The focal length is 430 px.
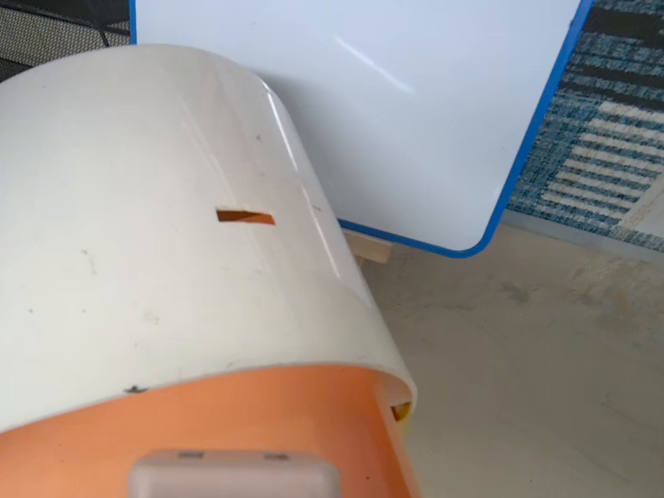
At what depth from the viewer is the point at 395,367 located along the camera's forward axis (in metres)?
0.17

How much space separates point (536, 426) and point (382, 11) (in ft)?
1.00

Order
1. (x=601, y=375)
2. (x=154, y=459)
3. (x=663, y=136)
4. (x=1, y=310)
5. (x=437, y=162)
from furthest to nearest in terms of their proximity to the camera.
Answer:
(x=663, y=136), (x=601, y=375), (x=437, y=162), (x=1, y=310), (x=154, y=459)

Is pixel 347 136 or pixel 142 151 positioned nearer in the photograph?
pixel 142 151

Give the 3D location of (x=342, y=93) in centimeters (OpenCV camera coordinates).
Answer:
(0.3, -10.2, 33.0)

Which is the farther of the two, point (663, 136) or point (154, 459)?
point (663, 136)

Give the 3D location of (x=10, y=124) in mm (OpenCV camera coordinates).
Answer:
(-141, -52, 169)

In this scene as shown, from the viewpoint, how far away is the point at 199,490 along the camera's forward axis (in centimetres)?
7.1

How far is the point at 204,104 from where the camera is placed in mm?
196

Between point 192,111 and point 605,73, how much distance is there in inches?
13.75

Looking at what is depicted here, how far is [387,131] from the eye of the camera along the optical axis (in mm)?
332

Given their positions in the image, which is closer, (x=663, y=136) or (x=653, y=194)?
(x=663, y=136)

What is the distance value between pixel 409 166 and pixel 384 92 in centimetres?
5.1

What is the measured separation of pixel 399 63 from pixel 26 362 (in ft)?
0.92

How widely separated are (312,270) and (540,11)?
216 mm

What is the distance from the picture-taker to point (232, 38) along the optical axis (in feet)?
1.08

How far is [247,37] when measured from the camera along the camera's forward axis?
0.33 m

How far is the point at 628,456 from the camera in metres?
0.37

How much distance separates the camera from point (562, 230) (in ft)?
1.62

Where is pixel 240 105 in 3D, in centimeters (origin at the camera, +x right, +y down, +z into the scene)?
(-4.6, -6.4, 21.2)

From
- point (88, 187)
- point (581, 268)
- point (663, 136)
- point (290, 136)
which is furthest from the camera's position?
point (581, 268)

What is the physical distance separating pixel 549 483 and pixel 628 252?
8.95 inches

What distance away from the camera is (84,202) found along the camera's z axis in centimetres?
14.4
